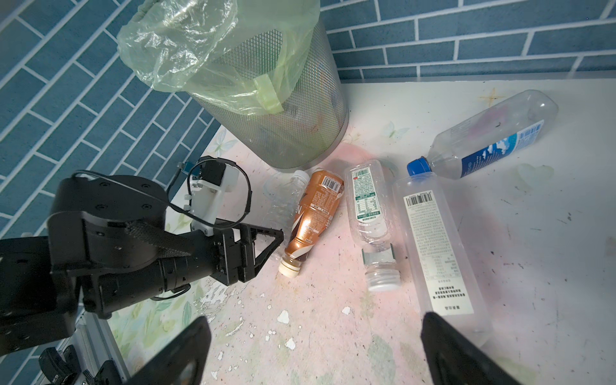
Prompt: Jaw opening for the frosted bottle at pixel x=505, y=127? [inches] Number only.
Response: 2.3

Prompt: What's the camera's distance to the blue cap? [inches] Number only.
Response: 11.7

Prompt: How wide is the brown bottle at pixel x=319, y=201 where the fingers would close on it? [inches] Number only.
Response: 1.9

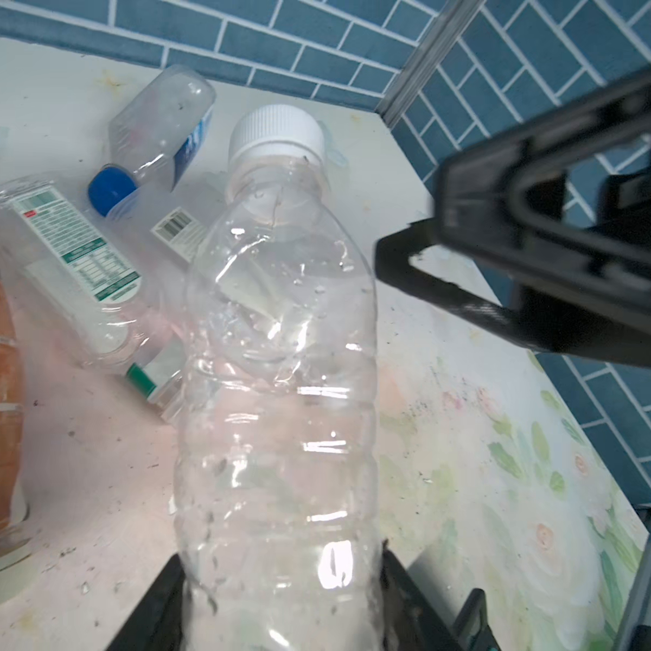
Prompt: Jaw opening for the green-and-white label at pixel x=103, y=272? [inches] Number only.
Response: 1.1

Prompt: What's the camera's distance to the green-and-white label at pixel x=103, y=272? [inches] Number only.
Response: 8.1

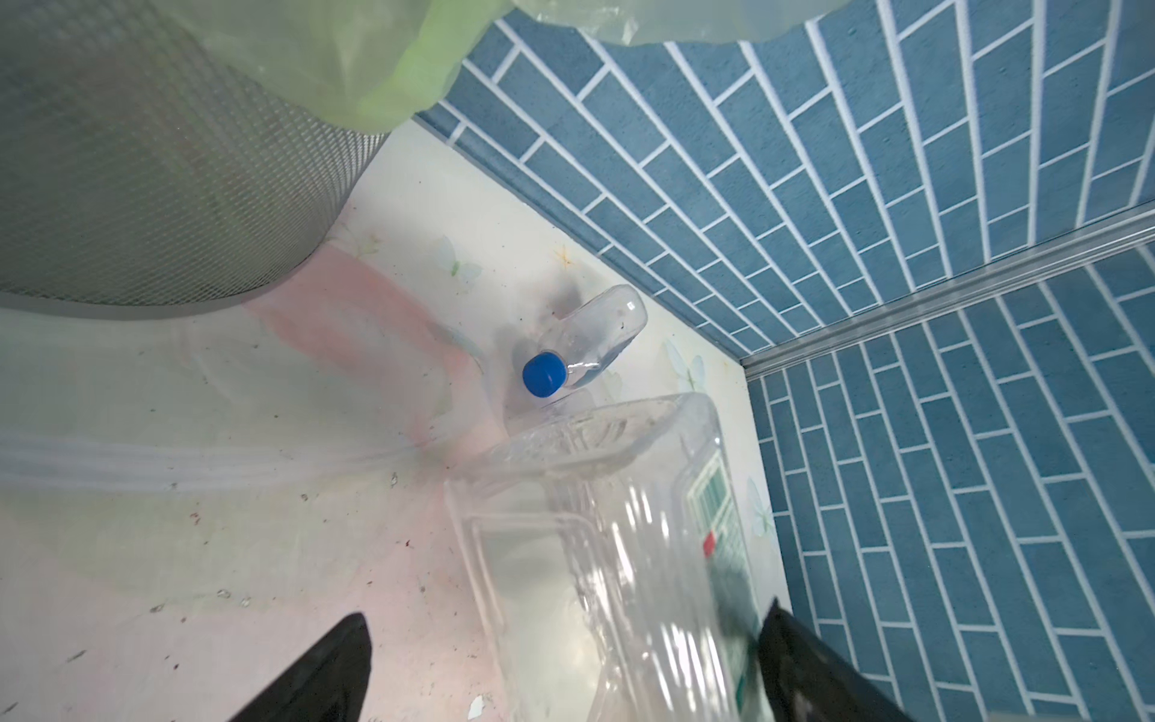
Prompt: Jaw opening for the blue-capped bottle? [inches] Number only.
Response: 2.1

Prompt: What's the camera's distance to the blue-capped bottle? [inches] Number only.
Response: 13.3

